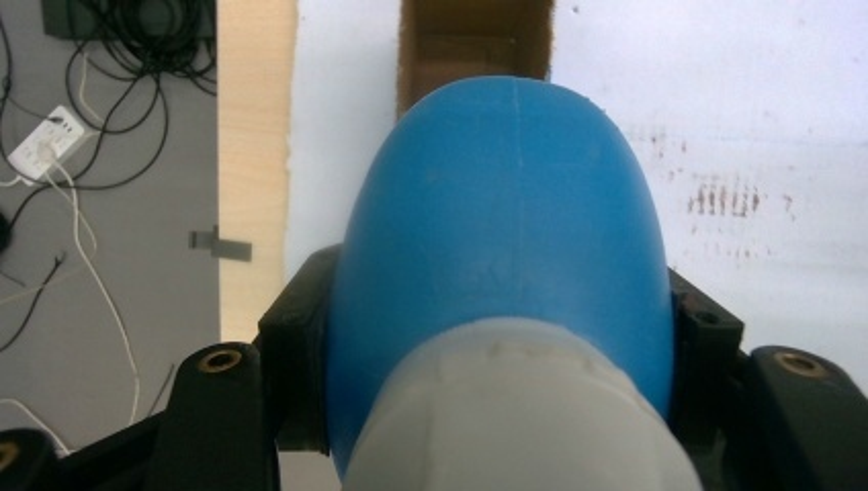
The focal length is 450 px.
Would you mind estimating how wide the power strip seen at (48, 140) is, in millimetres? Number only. 105
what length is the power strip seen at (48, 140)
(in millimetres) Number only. 220
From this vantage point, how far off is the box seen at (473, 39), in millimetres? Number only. 435
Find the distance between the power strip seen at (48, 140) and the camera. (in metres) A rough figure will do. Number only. 1.16
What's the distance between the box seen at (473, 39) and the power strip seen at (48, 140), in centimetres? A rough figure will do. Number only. 128
